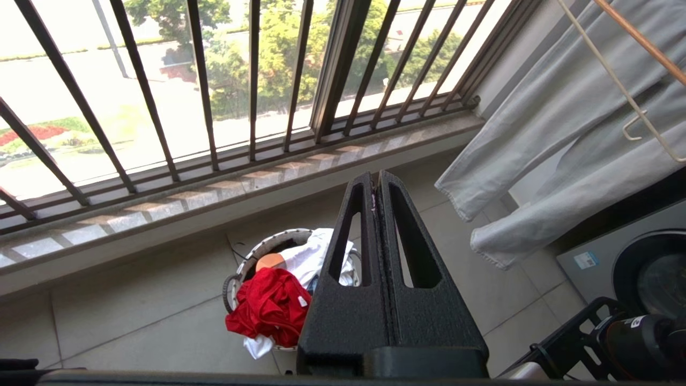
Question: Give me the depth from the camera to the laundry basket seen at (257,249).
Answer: 111 centimeters

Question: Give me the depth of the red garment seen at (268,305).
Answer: 94 centimeters

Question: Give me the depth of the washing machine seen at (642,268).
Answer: 139 centimeters

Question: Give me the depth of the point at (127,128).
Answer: 94 centimeters

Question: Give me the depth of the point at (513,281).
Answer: 168 centimeters

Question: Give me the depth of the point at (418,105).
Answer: 158 centimeters

